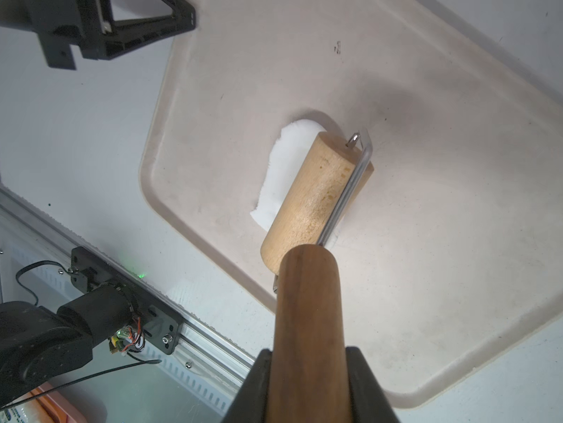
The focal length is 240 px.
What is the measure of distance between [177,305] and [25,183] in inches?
12.13

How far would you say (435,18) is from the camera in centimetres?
16.4

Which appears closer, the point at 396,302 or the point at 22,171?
the point at 396,302

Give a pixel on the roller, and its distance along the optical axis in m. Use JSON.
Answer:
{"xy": [312, 198], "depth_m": 0.147}

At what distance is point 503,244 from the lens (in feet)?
0.598

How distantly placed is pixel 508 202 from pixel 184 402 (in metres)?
0.501

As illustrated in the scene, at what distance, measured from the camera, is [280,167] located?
0.226m

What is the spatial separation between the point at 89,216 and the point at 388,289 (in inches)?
16.19

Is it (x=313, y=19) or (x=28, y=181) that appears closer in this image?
(x=313, y=19)

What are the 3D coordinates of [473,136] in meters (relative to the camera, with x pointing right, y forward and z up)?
(0.142, 0.172, 0.051)

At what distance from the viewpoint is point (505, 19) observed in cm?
15.3

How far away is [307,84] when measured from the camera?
20.1 cm

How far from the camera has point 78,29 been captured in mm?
164

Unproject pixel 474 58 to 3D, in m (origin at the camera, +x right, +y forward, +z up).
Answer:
(0.133, 0.162, 0.098)

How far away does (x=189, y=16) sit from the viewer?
0.702ft

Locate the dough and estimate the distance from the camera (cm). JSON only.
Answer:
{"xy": [283, 164], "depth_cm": 22.4}

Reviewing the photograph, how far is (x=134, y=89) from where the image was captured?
266 millimetres

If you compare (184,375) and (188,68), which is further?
(184,375)

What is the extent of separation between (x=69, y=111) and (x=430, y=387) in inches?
20.22
